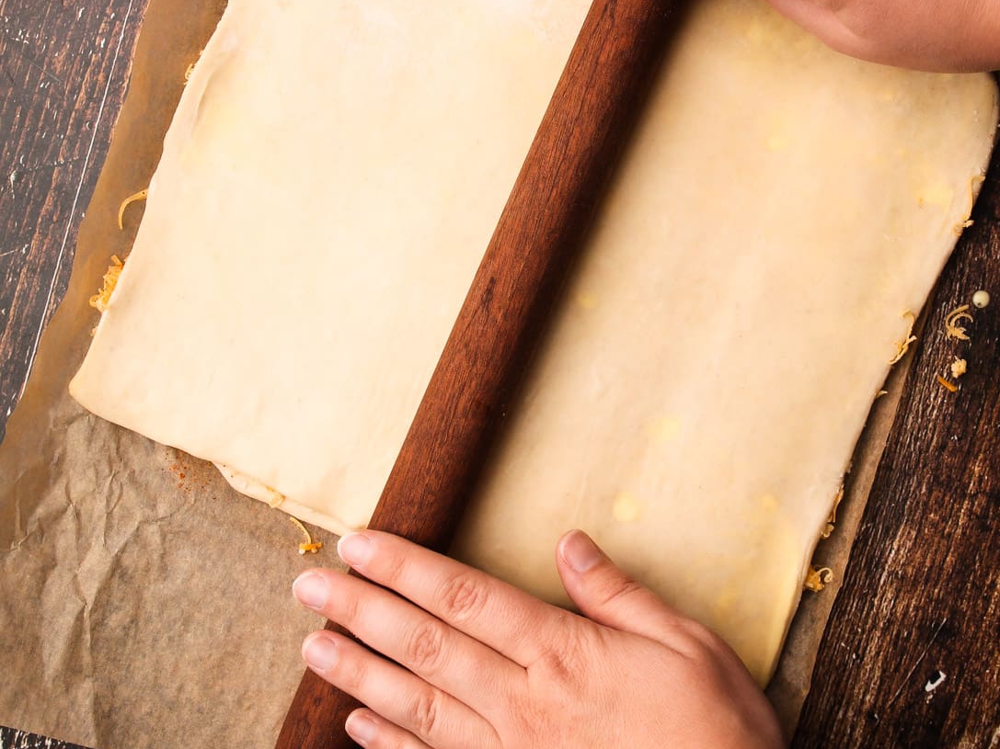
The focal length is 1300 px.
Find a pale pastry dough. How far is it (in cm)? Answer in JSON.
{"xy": [422, 180], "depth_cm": 44.0}
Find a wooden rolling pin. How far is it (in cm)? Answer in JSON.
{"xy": [515, 282], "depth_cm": 41.3}
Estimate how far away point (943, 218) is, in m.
0.444
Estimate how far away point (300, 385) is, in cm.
43.7
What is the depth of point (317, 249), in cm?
43.9
